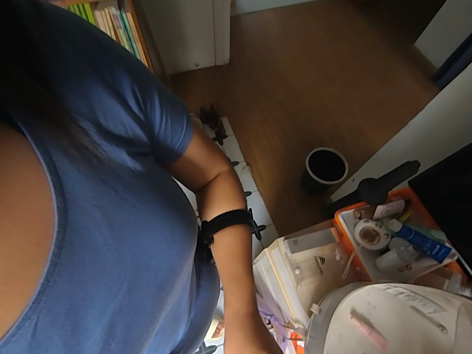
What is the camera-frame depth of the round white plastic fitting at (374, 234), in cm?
60.2
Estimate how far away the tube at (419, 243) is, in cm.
58.4
